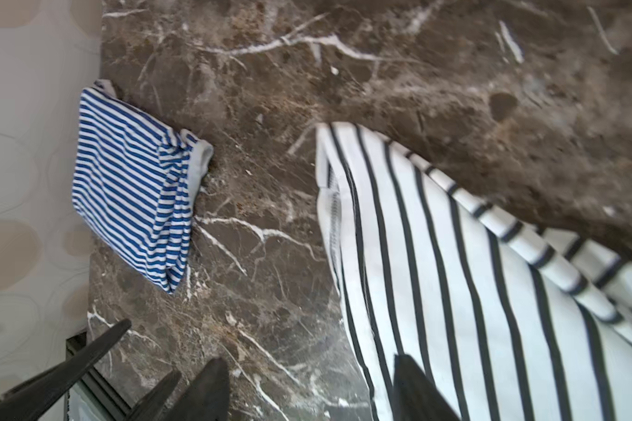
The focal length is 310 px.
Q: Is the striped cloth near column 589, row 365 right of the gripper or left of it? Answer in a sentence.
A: For alignment with the striped cloth near column 589, row 365, the direction of travel is right.
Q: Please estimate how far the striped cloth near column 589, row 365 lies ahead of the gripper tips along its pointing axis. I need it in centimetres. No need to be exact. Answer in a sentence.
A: Along the gripper's pointing direction, the striped cloth near column 589, row 365 lies ahead of the fingertips by 5 cm.
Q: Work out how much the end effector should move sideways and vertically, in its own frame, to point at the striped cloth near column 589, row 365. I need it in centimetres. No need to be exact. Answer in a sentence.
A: The gripper should go 15 cm to the right and 6 cm down.
